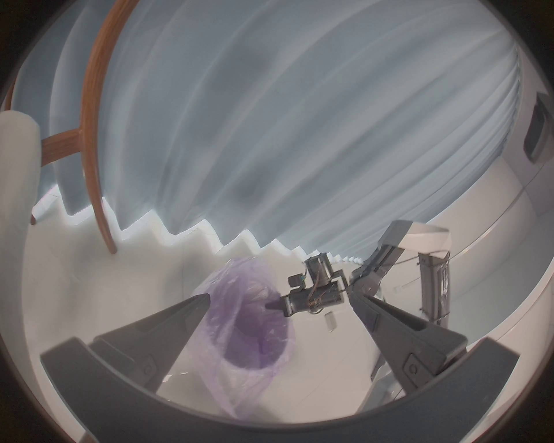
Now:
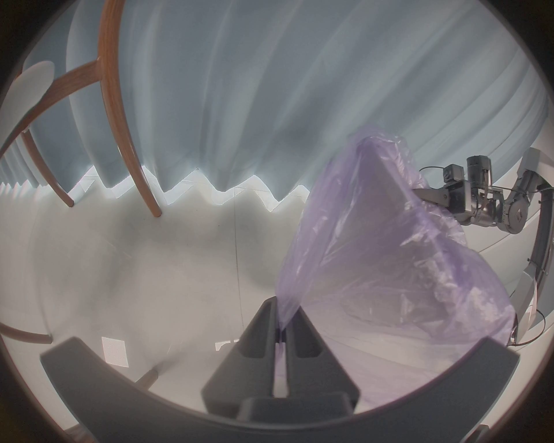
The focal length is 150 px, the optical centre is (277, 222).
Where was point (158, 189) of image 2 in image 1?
[115, 223]
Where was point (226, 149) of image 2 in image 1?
[181, 205]
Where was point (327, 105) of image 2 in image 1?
[269, 178]
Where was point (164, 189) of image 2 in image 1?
[122, 228]
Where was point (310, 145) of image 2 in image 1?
[251, 206]
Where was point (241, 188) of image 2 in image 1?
[191, 231]
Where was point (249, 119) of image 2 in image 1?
[202, 185]
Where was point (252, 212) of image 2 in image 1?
[199, 254]
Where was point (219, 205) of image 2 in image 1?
[169, 245]
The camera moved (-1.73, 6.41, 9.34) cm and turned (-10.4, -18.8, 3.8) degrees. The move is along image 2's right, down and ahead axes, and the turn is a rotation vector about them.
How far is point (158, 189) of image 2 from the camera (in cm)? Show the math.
Match in image 1: (115, 223)
Lens distortion: too large to triangulate
Depth ≈ 39.7 cm
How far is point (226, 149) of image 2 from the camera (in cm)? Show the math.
Match in image 1: (181, 205)
Lens distortion: too large to triangulate
Depth ≈ 30.9 cm
